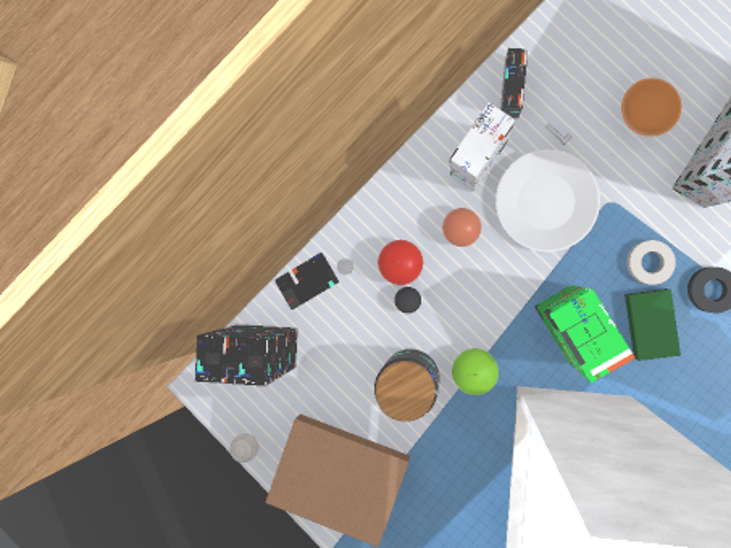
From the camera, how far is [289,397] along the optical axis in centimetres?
107.2

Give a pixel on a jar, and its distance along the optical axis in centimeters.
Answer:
[407,386], 92.3 centimeters

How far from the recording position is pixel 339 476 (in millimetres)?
1026

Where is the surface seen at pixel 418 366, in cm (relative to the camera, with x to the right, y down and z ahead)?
(7.1, 12.3, 92.2)

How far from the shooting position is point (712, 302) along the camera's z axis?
0.968m

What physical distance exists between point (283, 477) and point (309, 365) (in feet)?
0.553

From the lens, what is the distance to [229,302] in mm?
1217

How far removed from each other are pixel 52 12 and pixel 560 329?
73.45 inches

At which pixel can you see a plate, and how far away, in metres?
(547,200), 1.013 metres

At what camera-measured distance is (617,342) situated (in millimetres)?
838

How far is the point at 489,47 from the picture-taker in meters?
1.226

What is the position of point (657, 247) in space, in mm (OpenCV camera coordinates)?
(418, -38, 978)

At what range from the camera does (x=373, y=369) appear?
1.055 m

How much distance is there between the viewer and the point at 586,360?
84.3 cm

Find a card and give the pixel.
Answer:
[307,281]
